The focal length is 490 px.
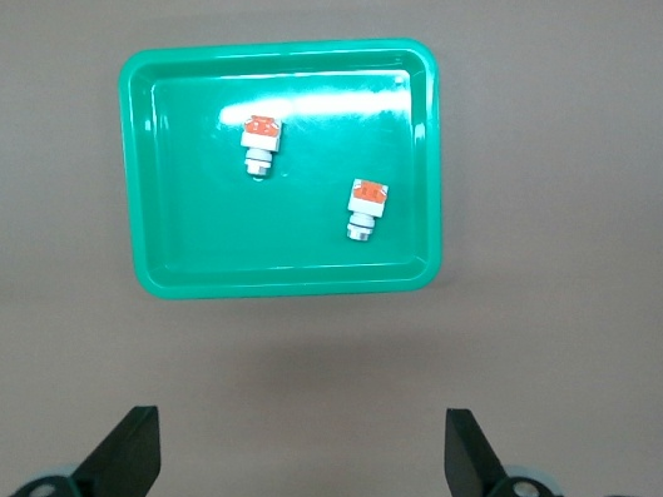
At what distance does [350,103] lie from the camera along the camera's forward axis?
524 mm

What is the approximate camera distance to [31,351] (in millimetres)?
573

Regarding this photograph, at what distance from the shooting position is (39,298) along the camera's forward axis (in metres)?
0.56

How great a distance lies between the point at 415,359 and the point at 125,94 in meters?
0.43

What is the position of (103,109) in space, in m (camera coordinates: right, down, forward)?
(-0.251, -0.153, 0.530)

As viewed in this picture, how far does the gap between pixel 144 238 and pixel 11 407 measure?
278 millimetres

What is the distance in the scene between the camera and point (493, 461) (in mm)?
118

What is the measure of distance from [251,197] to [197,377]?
22.2 centimetres

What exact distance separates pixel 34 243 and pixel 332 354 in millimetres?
365

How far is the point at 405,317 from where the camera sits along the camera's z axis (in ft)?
1.83

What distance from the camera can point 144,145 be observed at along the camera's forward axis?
0.52 m

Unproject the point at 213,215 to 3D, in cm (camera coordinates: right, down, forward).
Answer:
(-13.2, -3.7, 54.5)

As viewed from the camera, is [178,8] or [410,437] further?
[410,437]

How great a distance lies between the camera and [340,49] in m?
0.49

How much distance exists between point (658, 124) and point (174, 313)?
579 mm

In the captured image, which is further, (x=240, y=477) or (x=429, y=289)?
(x=240, y=477)

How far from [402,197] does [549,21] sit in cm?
24.2

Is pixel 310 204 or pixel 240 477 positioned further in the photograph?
pixel 240 477

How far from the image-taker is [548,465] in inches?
22.85

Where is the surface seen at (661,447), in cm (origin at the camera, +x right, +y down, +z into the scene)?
(39.1, 23.6, 57.5)

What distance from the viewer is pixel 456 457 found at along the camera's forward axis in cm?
13.6
